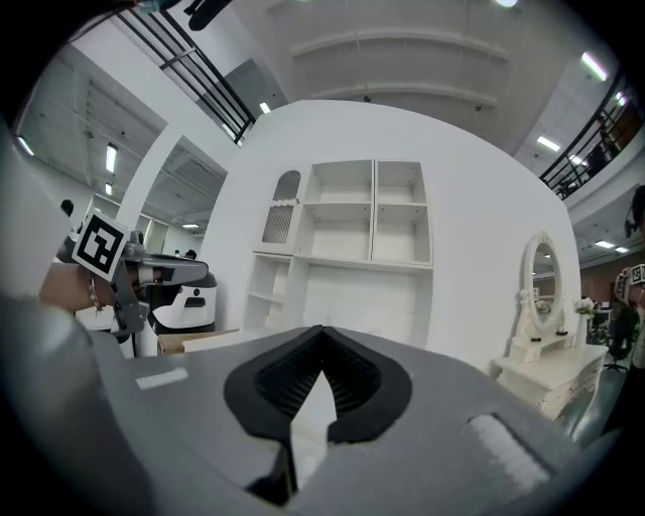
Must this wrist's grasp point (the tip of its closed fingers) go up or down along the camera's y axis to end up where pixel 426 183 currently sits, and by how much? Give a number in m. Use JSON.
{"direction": "up", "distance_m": 0.421}

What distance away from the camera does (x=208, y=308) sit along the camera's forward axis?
0.94 m

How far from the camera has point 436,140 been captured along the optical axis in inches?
36.04

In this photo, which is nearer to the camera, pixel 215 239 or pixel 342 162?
pixel 342 162

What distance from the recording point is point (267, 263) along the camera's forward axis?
0.98 m

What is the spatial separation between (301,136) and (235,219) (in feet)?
3.60

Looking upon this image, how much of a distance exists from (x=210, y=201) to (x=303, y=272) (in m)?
3.16

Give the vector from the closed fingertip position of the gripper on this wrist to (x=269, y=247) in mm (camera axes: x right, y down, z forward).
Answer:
(-290, -93, 736)

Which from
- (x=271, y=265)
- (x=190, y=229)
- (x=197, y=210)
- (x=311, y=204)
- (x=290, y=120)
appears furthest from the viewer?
(x=190, y=229)

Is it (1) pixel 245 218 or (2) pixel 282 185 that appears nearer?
(2) pixel 282 185

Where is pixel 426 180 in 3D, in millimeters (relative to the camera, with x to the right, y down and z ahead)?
(555, -389, 664)

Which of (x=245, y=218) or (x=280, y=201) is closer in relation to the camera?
(x=280, y=201)

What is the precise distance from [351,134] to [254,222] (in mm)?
1187

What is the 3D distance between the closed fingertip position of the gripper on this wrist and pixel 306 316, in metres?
0.91

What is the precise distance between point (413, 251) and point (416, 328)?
43.2 cm

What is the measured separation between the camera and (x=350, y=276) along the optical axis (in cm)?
92.0

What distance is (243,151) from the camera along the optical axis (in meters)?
1.67

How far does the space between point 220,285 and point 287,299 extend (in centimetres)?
90.2

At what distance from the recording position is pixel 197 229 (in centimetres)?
451.5

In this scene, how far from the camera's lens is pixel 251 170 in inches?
58.04

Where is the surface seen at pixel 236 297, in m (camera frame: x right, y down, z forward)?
(-0.712, 0.363, 1.149)

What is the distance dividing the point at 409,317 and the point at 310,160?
140.9 centimetres

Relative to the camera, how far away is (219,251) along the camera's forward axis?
134.8 centimetres

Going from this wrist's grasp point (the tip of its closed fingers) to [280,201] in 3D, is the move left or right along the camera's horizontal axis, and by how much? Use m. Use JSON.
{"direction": "left", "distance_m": 0.246}

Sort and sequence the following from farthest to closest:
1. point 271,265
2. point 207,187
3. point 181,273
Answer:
point 207,187
point 271,265
point 181,273

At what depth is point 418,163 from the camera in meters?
0.70

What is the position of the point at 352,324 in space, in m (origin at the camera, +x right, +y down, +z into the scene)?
(0.182, 0.415, 0.849)
